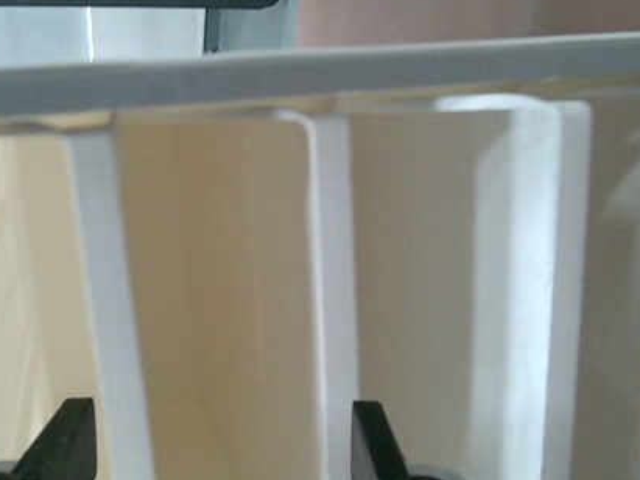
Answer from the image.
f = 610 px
### What's the depth to the surface at x=116, y=63?
Close to 13.8 cm.

### Out of the surface at x=472, y=139 and the surface at x=639, y=409, which is closer in?
Should be the surface at x=472, y=139.

### Depth comparison between the surface at x=471, y=33 and the surface at x=443, y=471: which is farther?
It would be the surface at x=471, y=33.

